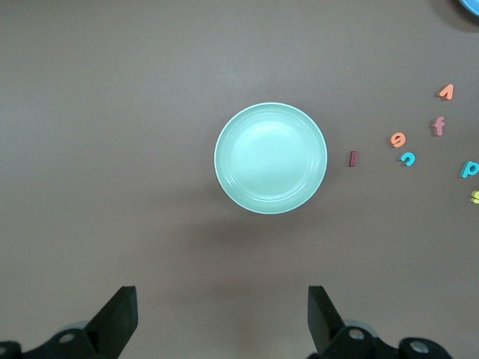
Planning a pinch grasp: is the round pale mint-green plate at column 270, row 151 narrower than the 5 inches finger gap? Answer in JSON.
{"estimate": false}
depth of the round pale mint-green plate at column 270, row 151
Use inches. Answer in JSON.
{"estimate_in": 20.7}
